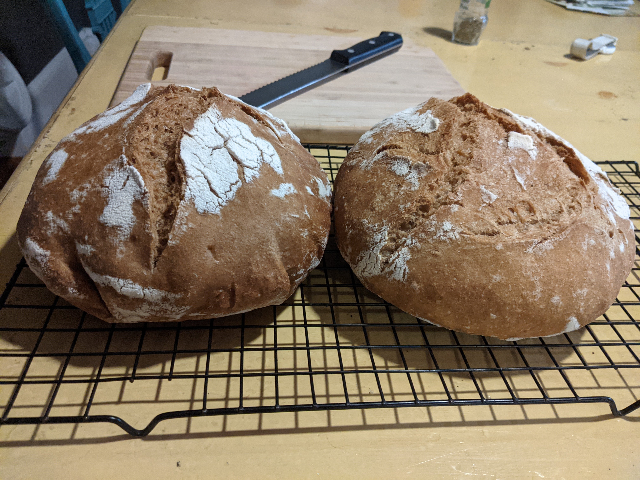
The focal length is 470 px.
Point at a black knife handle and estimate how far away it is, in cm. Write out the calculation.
Location: (368, 48)
Opposite edges: (332, 59), (401, 37)
Apparent size = √((401 - 332)² + (59 - 37)²) = 72 px
Physical size ≈ 8.5 cm
Distance from the camera = focal length × physical size / apparent size = 470 × 8.5 / 72 = 55.5 cm
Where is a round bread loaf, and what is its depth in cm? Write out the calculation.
Location: (176, 209)
Opposite edges: (20, 225), (329, 194)
Apparent size = √((329 - 20)² + (225 - 194)²) = 311 px
Physical size ≈ 19.6 cm
Distance from the camera = focal length × physical size / apparent size = 470 × 19.6 / 311 = 29.6 cm
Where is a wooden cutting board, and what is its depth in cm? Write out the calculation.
Location: (280, 61)
Opposite edges: (132, 54), (462, 92)
Apparent size = √((462 - 132)² + (92 - 54)²) = 332 px
Physical size ≈ 37.4 cm
Distance from the camera = focal length × physical size / apparent size = 470 × 37.4 / 332 = 52.9 cm
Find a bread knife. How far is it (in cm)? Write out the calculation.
Location: (324, 70)
Opposite edges: (246, 103), (401, 36)
Apparent size = √((401 - 246)² + (103 - 36)²) = 169 px
Physical size ≈ 18.5 cm
Distance from the camera = focal length × physical size / apparent size = 470 × 18.5 / 169 = 51.4 cm
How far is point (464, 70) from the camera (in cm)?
63.3
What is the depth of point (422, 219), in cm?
31.5
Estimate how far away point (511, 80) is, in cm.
61.8
